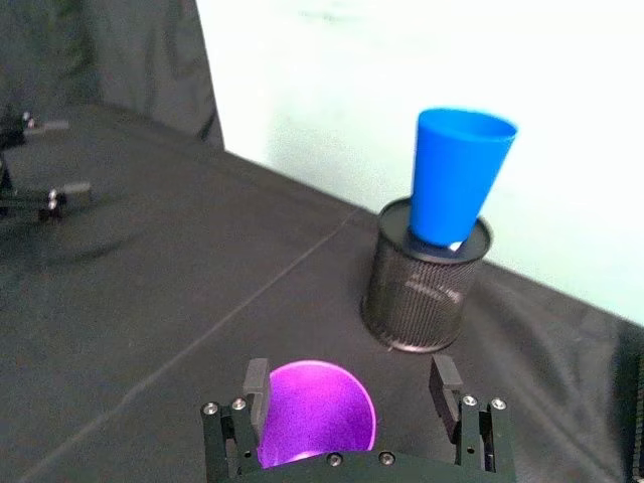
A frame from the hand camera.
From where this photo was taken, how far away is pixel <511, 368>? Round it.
about 31 centimeters
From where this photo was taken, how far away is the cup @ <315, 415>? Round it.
about 23 centimeters
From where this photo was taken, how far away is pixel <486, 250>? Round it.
about 28 centimeters
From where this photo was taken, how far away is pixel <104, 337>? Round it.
about 32 centimeters
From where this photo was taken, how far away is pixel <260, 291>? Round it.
about 37 centimeters
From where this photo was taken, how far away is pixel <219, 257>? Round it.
about 41 centimeters
